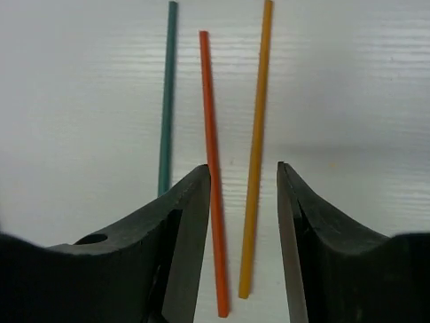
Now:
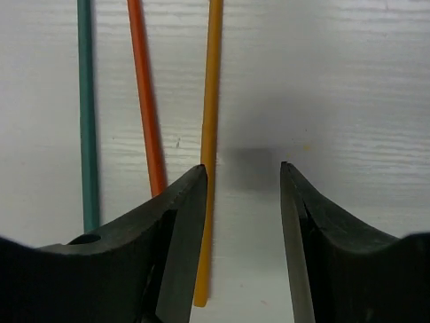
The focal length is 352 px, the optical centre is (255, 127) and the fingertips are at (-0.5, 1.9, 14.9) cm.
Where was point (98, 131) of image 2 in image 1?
[173, 149]
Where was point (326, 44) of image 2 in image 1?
[350, 86]
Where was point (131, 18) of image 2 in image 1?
[202, 66]
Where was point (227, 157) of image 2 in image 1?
[269, 173]
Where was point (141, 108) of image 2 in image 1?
[205, 133]
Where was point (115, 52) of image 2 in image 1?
[189, 91]
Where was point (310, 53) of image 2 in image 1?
[337, 93]
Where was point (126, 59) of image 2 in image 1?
[197, 96]
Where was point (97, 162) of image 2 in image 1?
[171, 174]
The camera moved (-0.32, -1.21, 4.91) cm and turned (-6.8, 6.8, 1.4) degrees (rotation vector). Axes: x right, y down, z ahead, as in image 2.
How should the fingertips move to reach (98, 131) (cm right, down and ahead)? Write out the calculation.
Same point in image 1: (173, 149)
Lens distortion: small
With the camera's turn undone = (173, 149) rotated by (6.8, -6.8, -1.4) degrees = (128, 110)
Parallax in x = 128 − 98 = 30 px
Pixels from centre = 128 − 255 = -127 px
Depth = (focal length × move right − pixels from centre × move ahead) ÷ parallax = (352 × (-0.32) − (-127) × 4.91) ÷ 30 = (-112.64 − (-623.57)) ÷ 30 = 510.93 ÷ 30 = 17.0 cm
Right of the camera = (x − centre x) × depth ÷ focal length = (98 − 255) × 17.0 ÷ 352 = -7.6 cm
Down from the camera = (y − centre y) × depth ÷ focal length = (131 − 127) × 17.0 ÷ 352 = 0.2 cm
Offset = (right, down, depth) − fingertips = (-7.6, 0.2, 17.0) − (-0.5, 1.9, 14.9) = (-7.1, -1.7, 2.1) cm
Between the fingers? no
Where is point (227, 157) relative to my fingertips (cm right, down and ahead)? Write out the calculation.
Same point in image 1: (269, 173)
Lens distortion: small
With the camera's turn undone = (269, 173) rotated by (6.8, -6.8, -1.4) degrees = (228, 131)
Parallax in y = 131 − 157 = -26 px
Pixels from centre = 131 − 127 = 4 px
Depth = (focal length × move down − pixels from centre × move ahead) ÷ parallax = (352 × (-1.21) − 4 × 4.91) ÷ (-26) = (-425.92 − 19.64) ÷ (-26) = -445.56 ÷ (-26) = 17.1 cm
Right of the camera = (x − centre x) × depth ÷ focal length = (227 − 255) × 17.1 ÷ 352 = -1.4 cm
Down from the camera = (y − centre y) × depth ÷ focal length = (157 − 127) × 17.1 ÷ 352 = 1.5 cm
Offset = (right, down, depth) − fingertips = (-1.4, 1.5, 17.1) − (-0.5, 1.9, 14.9) = (-0.9, -0.4, 2.2) cm
Between the fingers? no
